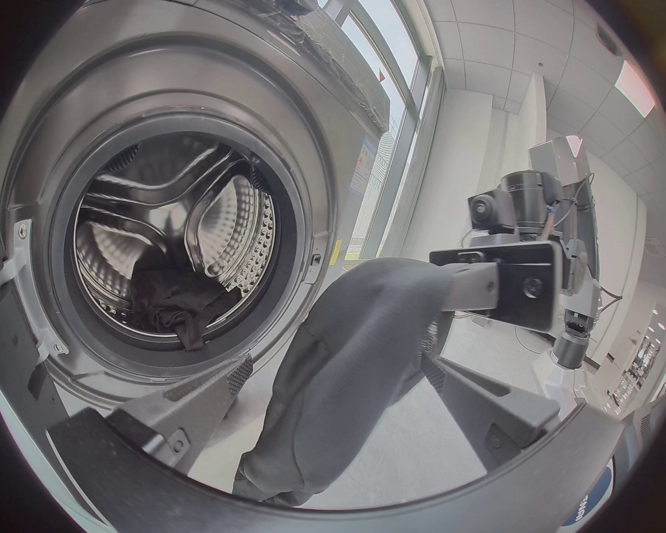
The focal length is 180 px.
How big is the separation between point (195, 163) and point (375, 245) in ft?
6.320

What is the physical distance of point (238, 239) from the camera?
502 millimetres

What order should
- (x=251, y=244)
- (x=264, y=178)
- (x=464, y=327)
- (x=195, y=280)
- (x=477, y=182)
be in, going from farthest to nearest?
(x=477, y=182) > (x=464, y=327) > (x=251, y=244) > (x=195, y=280) > (x=264, y=178)

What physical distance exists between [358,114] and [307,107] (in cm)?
10.9

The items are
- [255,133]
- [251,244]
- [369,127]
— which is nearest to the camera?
[255,133]

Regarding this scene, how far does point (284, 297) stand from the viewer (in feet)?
0.977

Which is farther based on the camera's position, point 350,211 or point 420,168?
point 420,168

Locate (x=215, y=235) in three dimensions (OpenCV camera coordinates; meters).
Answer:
(-0.320, -0.084, 0.436)

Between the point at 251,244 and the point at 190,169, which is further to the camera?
the point at 251,244

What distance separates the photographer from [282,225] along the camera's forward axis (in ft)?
0.911

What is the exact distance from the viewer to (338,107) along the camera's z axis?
0.201 meters

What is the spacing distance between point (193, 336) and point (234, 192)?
1.251ft

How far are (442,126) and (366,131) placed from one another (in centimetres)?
255.1

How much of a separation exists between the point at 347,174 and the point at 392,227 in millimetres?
1901

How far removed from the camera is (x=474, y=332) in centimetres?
123.6

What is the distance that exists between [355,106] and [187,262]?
488 mm

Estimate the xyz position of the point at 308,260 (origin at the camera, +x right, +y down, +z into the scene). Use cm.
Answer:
(-4.2, -1.1, 31.5)

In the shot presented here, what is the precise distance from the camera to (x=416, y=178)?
193.3cm

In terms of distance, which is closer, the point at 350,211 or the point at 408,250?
the point at 350,211

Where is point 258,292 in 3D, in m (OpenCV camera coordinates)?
(-0.140, 0.050, 0.325)

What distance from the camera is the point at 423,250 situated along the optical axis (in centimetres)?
222.9

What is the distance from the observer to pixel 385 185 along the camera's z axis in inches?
71.12

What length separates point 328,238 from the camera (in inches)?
12.93
